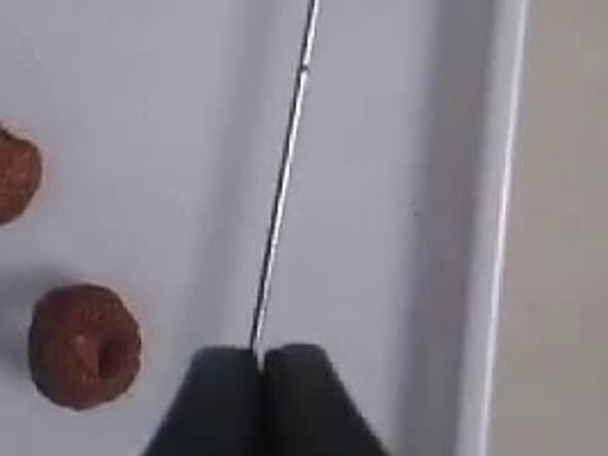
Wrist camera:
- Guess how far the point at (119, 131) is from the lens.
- Roughly 25.6 centimetres.
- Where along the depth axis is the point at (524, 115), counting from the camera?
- Around 24.2 centimetres.
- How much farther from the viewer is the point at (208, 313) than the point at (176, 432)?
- That's about 15.9 centimetres.
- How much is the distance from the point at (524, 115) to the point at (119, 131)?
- approx 9.1 centimetres
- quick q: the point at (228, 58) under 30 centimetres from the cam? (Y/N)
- Y.
